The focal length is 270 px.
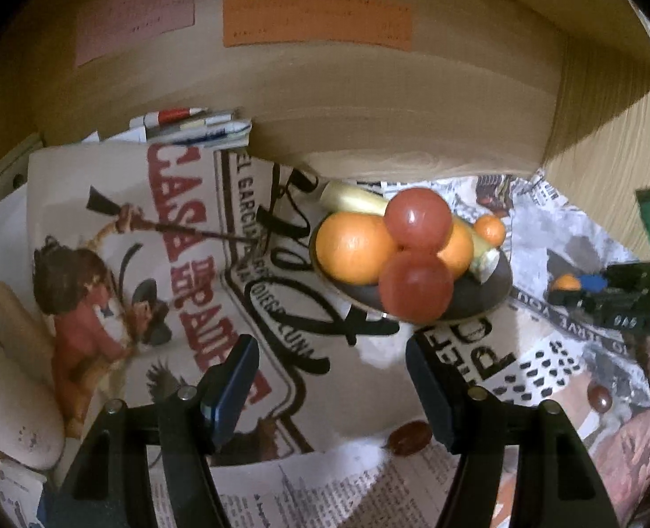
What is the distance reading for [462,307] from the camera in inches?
7.23

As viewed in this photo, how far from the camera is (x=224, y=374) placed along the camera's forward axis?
8.3 cm

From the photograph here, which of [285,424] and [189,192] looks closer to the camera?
[285,424]

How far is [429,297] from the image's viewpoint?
0.15 m

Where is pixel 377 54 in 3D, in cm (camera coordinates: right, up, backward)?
(5.7, 23.4, -23.3)

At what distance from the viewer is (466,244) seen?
0.621 ft

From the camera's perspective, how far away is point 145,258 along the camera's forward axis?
181mm

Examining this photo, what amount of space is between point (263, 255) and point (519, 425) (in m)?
0.24

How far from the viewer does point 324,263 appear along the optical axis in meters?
0.20

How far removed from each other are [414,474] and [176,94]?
0.38 metres

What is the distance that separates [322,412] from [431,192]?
0.510 feet

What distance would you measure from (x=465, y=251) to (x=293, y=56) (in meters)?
0.25

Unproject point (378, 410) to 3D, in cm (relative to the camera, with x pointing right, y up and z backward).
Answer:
(3.3, -9.1, -15.1)

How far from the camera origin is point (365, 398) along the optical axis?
0.516ft

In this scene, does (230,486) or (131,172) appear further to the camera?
(131,172)

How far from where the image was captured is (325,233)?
0.20 meters

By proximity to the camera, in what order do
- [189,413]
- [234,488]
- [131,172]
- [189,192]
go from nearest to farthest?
[189,413]
[234,488]
[131,172]
[189,192]
